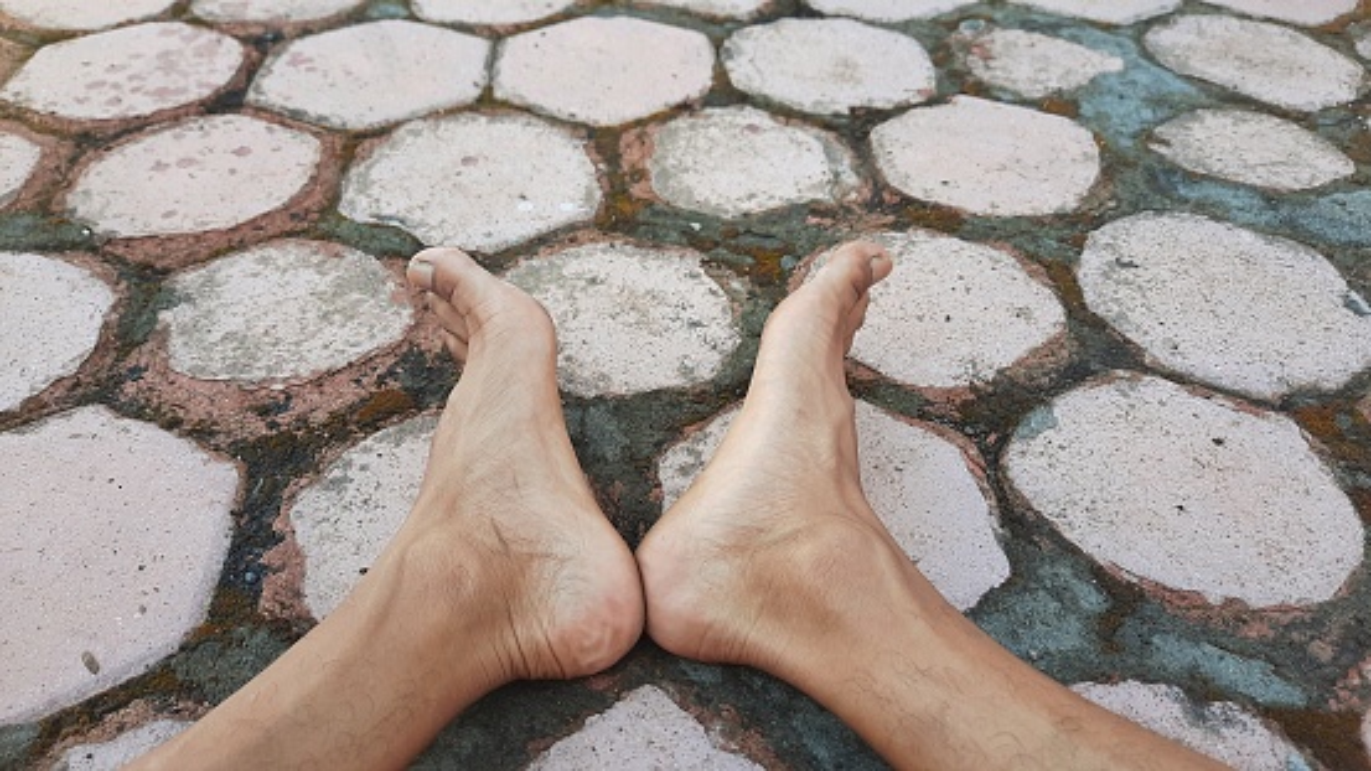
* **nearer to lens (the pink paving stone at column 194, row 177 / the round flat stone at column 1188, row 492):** The round flat stone
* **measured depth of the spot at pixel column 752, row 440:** 938 millimetres
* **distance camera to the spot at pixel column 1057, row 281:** 1151 millimetres
